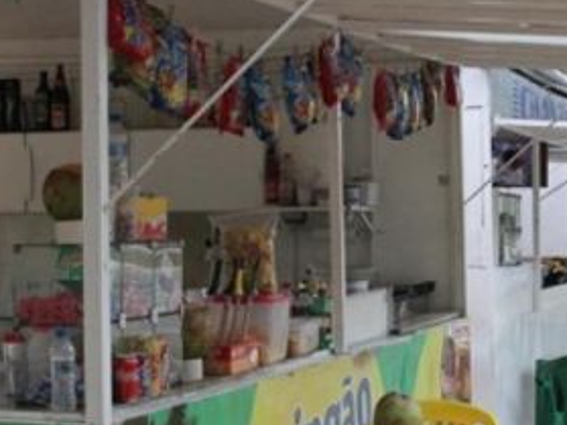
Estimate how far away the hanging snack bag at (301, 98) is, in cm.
592.6
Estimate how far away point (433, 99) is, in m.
7.37
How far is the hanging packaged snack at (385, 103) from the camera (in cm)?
679.7
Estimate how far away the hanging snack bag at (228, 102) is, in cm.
580.5
